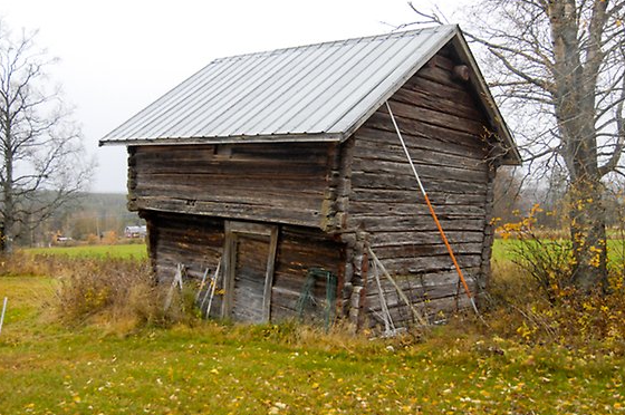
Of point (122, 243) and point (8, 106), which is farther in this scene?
point (122, 243)

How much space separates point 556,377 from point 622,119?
4.89 meters

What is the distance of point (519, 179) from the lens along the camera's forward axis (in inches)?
573

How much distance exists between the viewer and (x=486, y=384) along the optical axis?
7261mm

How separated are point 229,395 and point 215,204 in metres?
4.74

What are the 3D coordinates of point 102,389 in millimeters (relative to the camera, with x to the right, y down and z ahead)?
(-2805, 2433, 7366)

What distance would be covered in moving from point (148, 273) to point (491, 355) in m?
8.54

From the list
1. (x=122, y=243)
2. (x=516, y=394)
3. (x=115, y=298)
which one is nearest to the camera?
(x=516, y=394)

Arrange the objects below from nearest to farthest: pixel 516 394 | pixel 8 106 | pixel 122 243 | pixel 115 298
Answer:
pixel 516 394 → pixel 115 298 → pixel 8 106 → pixel 122 243

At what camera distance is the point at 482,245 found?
498 inches

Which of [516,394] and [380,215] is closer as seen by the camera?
[516,394]

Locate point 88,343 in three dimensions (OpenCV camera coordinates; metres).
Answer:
(-4.13, 2.50, 10.21)

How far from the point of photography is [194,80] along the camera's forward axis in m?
14.5

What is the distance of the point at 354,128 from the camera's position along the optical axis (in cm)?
855

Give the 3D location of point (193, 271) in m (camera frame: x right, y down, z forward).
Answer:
(-2.74, 1.48, 12.75)

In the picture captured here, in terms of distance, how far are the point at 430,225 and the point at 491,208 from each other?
2.33 metres

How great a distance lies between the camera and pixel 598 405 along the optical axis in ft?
20.7

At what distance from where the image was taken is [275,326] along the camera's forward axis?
10.0 m

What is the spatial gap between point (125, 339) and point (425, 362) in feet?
18.1

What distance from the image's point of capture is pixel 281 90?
36.6 feet

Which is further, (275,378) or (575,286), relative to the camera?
(575,286)

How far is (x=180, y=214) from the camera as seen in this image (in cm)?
1280

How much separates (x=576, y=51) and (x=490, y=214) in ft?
12.8
